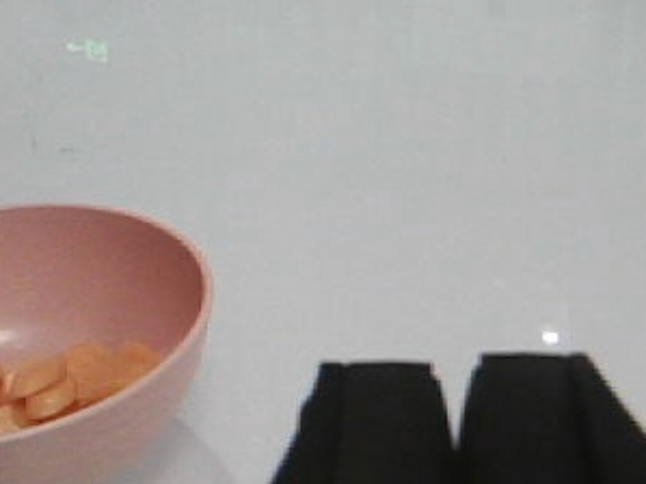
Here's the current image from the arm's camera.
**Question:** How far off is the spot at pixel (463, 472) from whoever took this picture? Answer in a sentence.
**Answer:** From where the picture was taken, the spot at pixel (463, 472) is about 0.100 m away.

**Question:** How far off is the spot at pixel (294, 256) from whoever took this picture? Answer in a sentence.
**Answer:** From where the picture was taken, the spot at pixel (294, 256) is about 0.484 m away.

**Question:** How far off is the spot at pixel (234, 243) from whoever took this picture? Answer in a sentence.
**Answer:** From where the picture was taken, the spot at pixel (234, 243) is about 0.497 m away.

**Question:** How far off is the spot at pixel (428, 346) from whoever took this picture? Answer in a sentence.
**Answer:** From where the picture was taken, the spot at pixel (428, 346) is about 0.424 m away.

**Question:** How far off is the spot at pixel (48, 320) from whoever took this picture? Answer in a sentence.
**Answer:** From where the picture was taken, the spot at pixel (48, 320) is about 0.401 m away.

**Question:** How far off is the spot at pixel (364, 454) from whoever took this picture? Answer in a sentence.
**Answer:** From where the picture was taken, the spot at pixel (364, 454) is about 0.099 m away.

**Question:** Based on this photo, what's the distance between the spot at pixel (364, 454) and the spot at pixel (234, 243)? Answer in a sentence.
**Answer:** Measured point to point, the spot at pixel (364, 454) and the spot at pixel (234, 243) are 0.401 m apart.

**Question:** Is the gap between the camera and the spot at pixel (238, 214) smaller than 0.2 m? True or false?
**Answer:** False.

